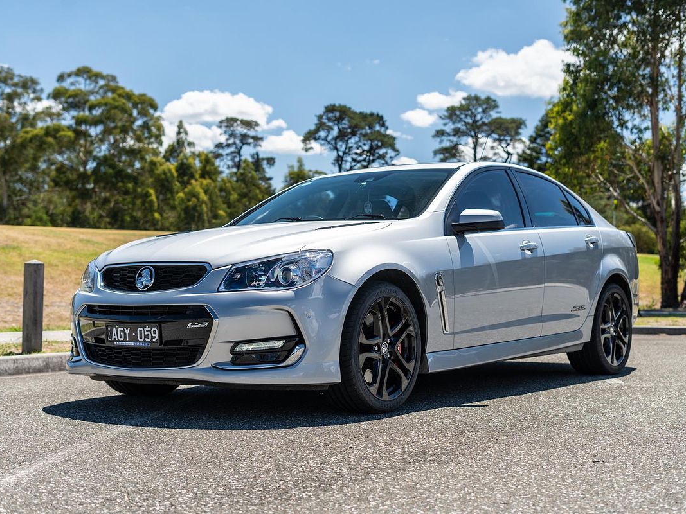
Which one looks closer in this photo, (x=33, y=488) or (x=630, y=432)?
(x=33, y=488)

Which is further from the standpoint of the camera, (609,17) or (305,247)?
(609,17)

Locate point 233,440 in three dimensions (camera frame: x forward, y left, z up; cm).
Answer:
(446, 58, -96)

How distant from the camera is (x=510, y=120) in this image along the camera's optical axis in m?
76.0

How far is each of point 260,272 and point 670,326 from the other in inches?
382

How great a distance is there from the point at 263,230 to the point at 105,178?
56.5m

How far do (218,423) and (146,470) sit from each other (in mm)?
1096

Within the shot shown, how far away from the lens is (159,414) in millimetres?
5315

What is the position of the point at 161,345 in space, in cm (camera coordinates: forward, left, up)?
(490, 105, -51)

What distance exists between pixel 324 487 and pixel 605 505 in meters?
1.13

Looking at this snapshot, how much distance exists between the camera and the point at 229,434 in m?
4.63

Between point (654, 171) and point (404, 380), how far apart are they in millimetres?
22398

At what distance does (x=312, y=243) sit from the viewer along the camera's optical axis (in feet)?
16.3

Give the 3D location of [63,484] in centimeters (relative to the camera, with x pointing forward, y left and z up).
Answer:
(363, 119, -97)

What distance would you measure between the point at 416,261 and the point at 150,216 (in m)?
57.6

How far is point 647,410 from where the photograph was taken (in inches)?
213

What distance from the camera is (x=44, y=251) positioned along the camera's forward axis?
86.4ft

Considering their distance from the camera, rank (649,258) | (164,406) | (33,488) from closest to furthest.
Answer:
(33,488), (164,406), (649,258)

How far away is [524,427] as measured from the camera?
4842 millimetres

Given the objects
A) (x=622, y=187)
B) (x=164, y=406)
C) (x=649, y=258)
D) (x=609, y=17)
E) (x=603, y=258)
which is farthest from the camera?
(x=649, y=258)

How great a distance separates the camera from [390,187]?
6217 millimetres

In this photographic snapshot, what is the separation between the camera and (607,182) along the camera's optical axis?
27826mm

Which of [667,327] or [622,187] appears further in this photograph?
[622,187]
